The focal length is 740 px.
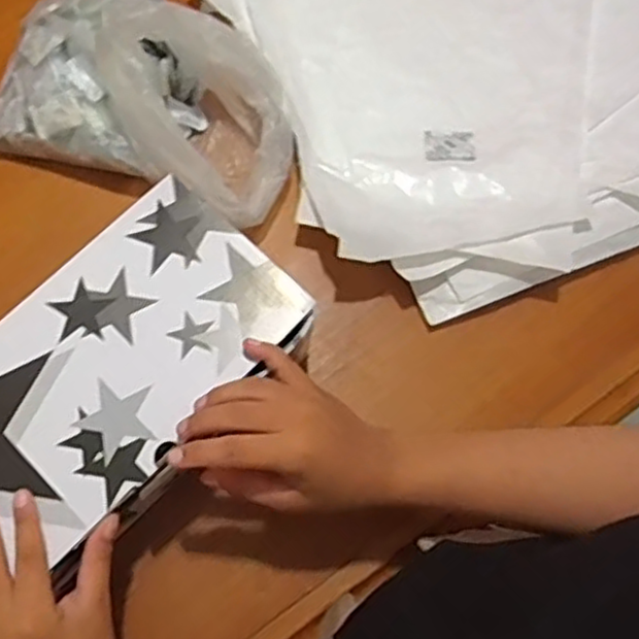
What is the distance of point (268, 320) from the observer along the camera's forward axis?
1.612 feet

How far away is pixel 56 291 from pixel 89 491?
137mm

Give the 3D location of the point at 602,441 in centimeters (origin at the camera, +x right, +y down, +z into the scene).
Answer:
(15.7, 6.8, 43.9)

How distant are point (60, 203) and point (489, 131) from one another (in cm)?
36.9

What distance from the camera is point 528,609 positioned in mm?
470

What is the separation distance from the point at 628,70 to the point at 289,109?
0.30 m

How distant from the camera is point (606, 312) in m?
0.63

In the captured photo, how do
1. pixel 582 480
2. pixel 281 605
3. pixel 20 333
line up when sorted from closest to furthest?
1. pixel 582 480
2. pixel 20 333
3. pixel 281 605

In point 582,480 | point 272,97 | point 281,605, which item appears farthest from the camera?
point 272,97

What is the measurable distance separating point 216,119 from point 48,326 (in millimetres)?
255

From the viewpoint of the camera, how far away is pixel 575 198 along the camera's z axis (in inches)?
24.38

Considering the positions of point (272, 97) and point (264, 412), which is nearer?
point (264, 412)

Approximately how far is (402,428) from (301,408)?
14.4 centimetres

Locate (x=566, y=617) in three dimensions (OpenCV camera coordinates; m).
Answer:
(0.146, 0.179, 0.469)

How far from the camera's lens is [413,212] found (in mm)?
607

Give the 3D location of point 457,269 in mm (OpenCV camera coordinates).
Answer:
(107, -40, 604)

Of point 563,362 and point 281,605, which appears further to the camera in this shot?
point 563,362

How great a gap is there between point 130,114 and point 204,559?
1.125 ft

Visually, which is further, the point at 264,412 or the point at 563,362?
the point at 563,362

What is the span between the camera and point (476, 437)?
0.47m

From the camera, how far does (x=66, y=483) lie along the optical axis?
454 millimetres

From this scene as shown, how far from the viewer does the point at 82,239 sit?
0.61 metres

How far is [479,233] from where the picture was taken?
0.60 m
